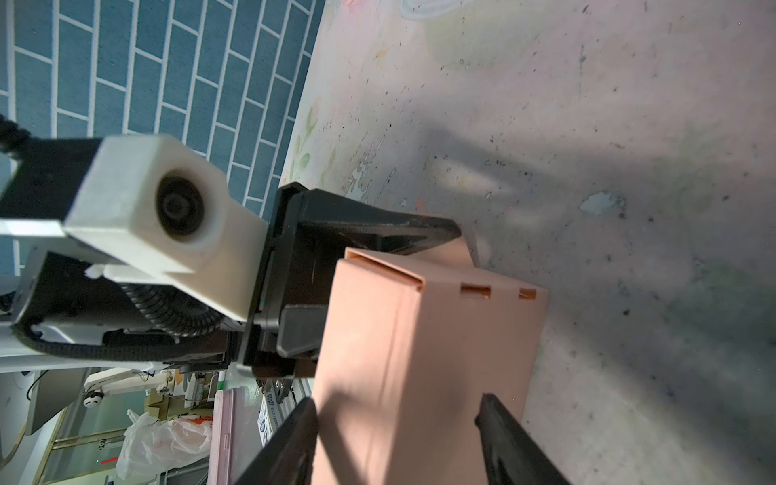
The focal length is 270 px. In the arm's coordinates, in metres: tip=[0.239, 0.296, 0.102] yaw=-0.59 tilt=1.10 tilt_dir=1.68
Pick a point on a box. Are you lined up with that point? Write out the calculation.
Box: pixel (432, 334)
Going straight down, the gripper lands at: (391, 410)
Gap right in the image: about 0.021 m
Gap up in the image: about 0.023 m
Image right, in the arm's axes = (cos(yaw), sin(yaw)) = (cos(-0.59), sin(-0.59)) = (0.831, -0.556)
Image up, in the arm's axes = (-sin(yaw), cos(yaw)) = (0.556, 0.831)
Move = gap right * image right + gap up * image up = 0.021 * (0.831, -0.556) + 0.023 * (0.556, 0.831) = (0.030, 0.007) m
Target = tip + move = (0.239, 0.296) + (0.030, 0.007) = (0.269, 0.303) m
Length of the move = sqrt(0.030^2 + 0.007^2) = 0.031 m
Lined up (within 0.02 m)? 0.031 >= 0.02, so no
